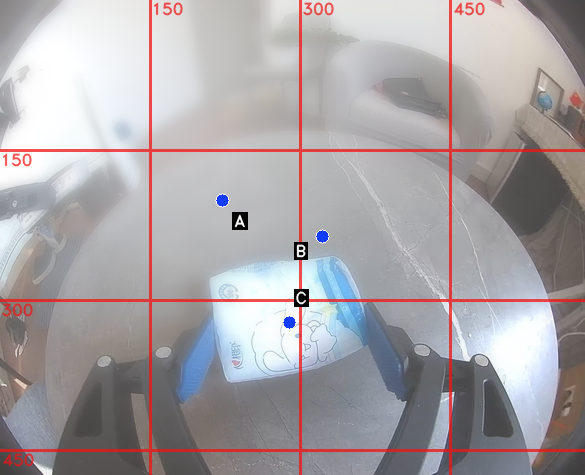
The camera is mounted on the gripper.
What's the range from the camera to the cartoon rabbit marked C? From the look of it, the cartoon rabbit marked C is 104 mm from the camera.
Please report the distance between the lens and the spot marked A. The estimated depth of the spot marked A from the camera is 178 mm.
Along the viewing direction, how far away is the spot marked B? From where the picture was taken, the spot marked B is about 154 mm away.
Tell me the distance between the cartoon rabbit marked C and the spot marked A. The Euclidean distance from the cartoon rabbit marked C to the spot marked A measures 119 mm.
